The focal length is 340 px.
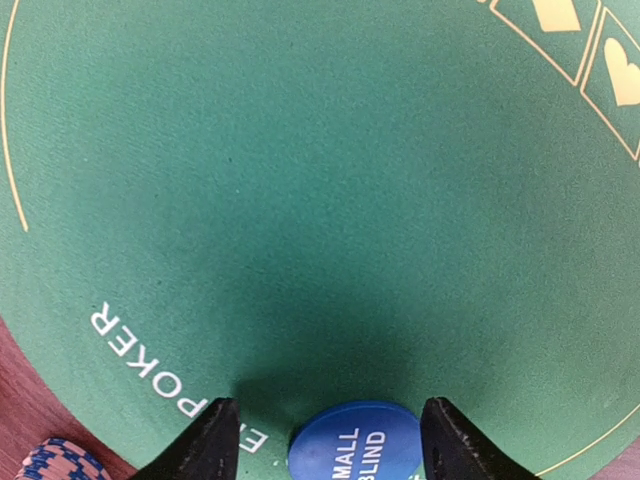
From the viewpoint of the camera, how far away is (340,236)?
9.2 centimetres

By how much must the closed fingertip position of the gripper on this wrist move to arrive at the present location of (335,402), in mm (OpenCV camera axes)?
(2, -2, 7)

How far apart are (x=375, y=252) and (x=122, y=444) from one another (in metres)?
0.117

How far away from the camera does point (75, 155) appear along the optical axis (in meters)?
0.082

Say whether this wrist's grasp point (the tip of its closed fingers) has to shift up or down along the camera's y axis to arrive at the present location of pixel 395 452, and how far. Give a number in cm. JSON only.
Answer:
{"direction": "down", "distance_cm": 2.0}

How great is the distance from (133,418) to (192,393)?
0.029 meters

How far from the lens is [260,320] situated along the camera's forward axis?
0.093 m

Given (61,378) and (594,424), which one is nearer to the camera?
(61,378)

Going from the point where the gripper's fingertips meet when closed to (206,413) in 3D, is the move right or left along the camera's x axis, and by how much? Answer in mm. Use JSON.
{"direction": "left", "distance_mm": 33}

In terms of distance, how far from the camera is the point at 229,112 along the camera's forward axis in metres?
0.085

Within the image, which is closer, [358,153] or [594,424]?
[358,153]

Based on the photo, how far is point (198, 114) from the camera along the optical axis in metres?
0.084

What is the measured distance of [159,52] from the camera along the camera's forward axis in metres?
0.080

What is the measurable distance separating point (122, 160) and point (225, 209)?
3.5 cm

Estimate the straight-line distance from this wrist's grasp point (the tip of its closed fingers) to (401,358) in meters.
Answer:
0.029

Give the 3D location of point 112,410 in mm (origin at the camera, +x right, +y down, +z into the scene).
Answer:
(-76, 62, 94)

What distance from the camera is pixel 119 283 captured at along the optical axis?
8.9 centimetres

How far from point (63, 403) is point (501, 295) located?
164 millimetres

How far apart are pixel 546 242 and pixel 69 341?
0.544 ft

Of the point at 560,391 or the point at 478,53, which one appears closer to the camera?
the point at 478,53

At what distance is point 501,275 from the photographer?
0.321 feet

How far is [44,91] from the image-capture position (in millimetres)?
78

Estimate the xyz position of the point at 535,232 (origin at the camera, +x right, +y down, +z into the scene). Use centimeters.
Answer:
(6.9, -0.2, 9.7)

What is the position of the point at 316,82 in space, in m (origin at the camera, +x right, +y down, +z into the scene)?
(-0.002, -0.042, 0.086)

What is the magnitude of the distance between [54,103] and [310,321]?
10.8 cm
